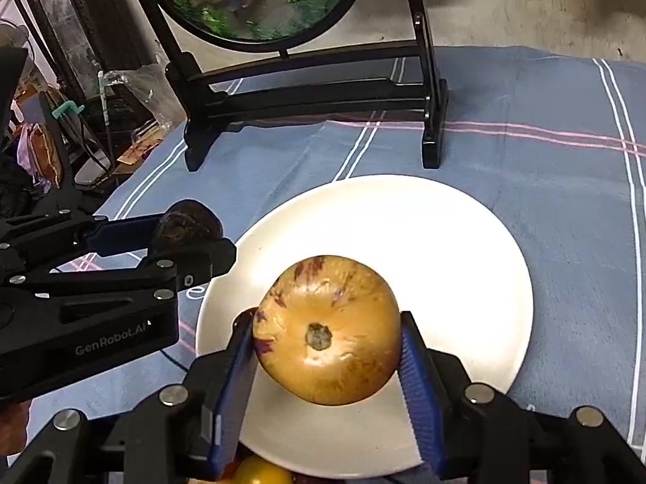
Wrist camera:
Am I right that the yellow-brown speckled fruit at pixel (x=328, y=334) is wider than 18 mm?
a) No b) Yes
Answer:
b
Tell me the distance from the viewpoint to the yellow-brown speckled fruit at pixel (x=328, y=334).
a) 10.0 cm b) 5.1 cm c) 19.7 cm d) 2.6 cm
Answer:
a
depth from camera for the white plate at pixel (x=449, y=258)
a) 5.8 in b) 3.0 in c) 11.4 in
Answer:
c
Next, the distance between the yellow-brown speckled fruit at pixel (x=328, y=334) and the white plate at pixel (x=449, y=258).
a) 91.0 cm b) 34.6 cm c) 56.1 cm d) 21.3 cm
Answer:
d
